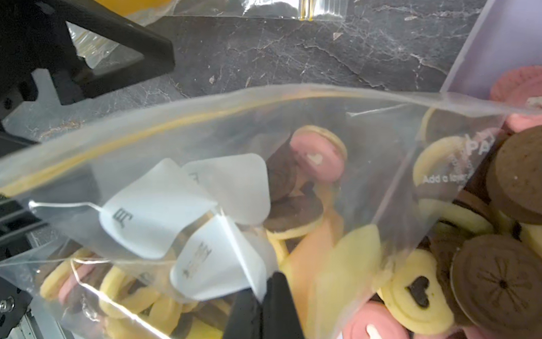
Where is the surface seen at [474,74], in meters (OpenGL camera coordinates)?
(0.101, 0.045, -0.169)

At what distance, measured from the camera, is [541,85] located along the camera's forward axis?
144mm

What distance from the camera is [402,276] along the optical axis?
157 mm

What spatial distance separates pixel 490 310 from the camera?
0.410 feet

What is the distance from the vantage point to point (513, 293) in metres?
0.12

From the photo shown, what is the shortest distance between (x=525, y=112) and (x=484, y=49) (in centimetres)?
4.3

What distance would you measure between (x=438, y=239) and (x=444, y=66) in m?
0.09

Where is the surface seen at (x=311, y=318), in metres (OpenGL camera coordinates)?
(0.012, -0.042, -0.114)

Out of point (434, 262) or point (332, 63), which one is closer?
point (434, 262)

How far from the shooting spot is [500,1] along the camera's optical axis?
165mm

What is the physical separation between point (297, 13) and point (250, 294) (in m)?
0.17

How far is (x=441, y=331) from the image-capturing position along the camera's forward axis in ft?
0.49

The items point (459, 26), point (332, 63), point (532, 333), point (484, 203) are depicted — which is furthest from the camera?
point (332, 63)

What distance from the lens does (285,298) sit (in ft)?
0.29

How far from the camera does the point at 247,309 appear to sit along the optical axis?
0.09 metres

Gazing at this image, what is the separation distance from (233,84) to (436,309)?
168 mm

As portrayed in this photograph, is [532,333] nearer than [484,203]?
Yes

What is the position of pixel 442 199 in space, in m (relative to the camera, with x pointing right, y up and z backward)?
(0.069, -0.010, -0.145)

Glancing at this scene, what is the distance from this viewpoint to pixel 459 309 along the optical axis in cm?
13.8

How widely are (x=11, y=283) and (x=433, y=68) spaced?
385mm

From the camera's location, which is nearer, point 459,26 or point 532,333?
point 532,333

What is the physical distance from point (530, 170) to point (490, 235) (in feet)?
0.08

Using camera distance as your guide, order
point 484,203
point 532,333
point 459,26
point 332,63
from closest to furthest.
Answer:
point 532,333 < point 484,203 < point 459,26 < point 332,63
